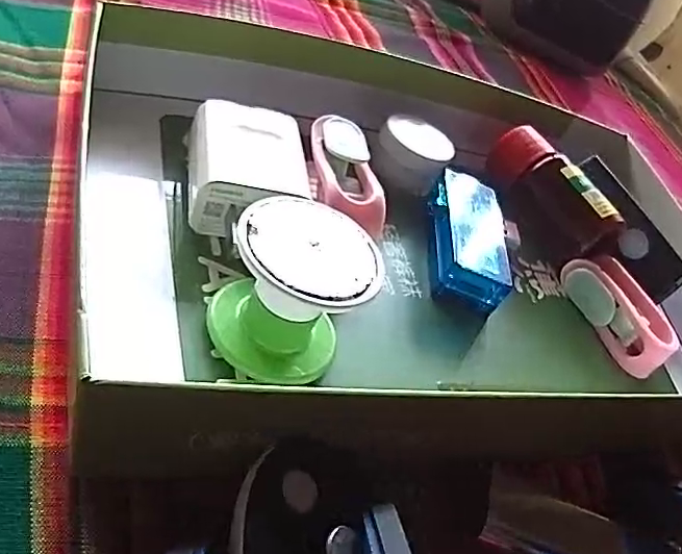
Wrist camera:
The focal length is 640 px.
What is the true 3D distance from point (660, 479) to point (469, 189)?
115 mm.

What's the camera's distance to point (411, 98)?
243 mm.

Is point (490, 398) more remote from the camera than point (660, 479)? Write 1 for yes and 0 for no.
0

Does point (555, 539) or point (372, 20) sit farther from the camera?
Point (372, 20).

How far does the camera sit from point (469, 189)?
220 mm.

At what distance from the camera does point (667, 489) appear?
162 mm.

